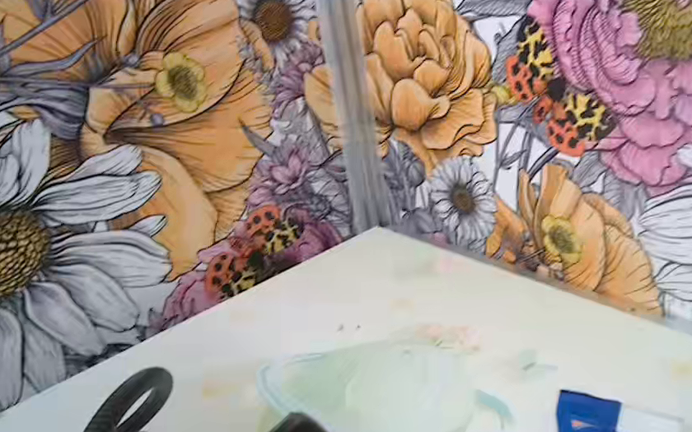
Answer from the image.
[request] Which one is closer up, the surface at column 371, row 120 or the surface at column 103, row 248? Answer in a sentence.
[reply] The closer one is the surface at column 103, row 248.
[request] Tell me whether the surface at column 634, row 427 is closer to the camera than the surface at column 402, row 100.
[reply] Yes
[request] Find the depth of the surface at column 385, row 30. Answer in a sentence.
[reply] The depth is 78.8 centimetres.
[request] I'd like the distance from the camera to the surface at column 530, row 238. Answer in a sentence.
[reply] I'd say 69.6 centimetres.
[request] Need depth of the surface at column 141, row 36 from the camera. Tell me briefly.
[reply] Looks like 70.5 centimetres.
